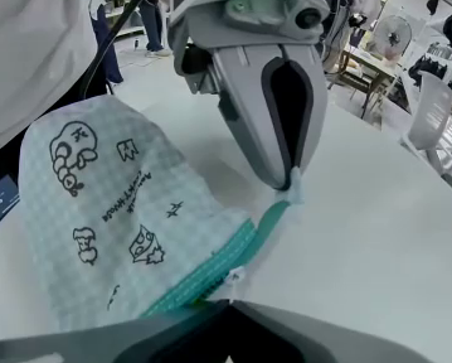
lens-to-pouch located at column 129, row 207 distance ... 11.6 cm
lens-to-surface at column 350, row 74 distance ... 203.2 cm
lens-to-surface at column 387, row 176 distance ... 20.8 cm
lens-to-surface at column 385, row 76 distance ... 160.0 cm
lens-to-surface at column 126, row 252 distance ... 10.6 cm
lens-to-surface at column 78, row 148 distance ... 9.9 cm
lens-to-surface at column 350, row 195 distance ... 17.8 cm
